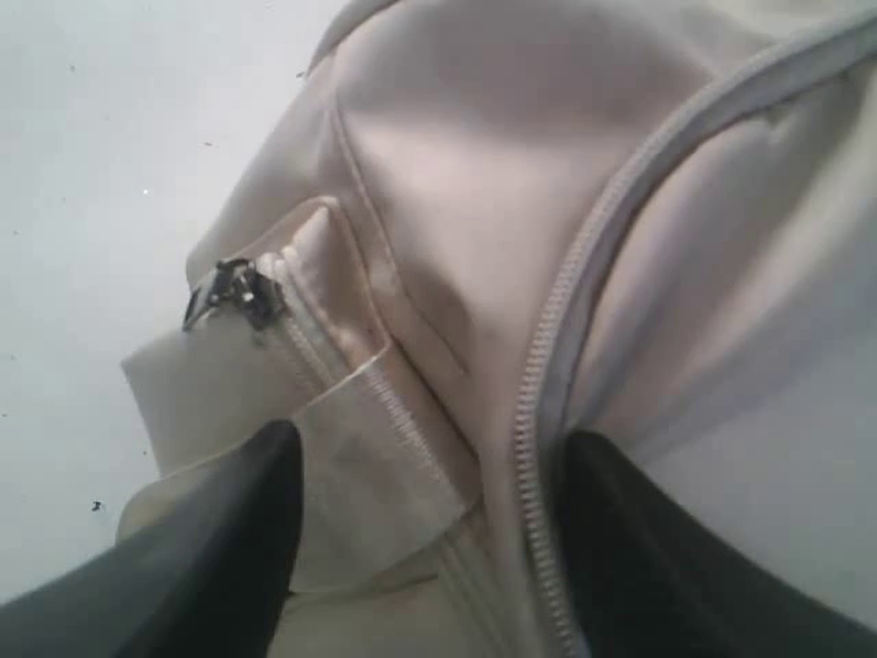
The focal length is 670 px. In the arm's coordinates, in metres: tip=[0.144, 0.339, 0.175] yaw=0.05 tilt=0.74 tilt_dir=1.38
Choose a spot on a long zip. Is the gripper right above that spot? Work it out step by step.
Long zip: at (548, 344)
Spot straight below the gripper: (432, 480)
Offset right in the picture ≈ 0.015 m
Offset up in the picture ≈ 0.020 m
Picture right, in the arm's axes = (cos(yaw), sin(yaw)) = (cos(0.05), sin(0.05)) = (0.999, 0.050)
Picture up, in the arm's axes = (-sin(yaw), cos(yaw)) = (-0.050, 0.999)
Move = offset right × picture right + offset up × picture up = 0.015 × (0.999, 0.050) + 0.020 × (-0.050, 0.999) = (0.014, 0.021) m
Target = tip + move = (0.144, 0.339) + (0.014, 0.021) = (0.158, 0.360) m
Distance to move = √(0.014² + 0.021²) = 0.025 m
Lined up (within 0.02 m)? 0.025 ≥ 0.02, so no
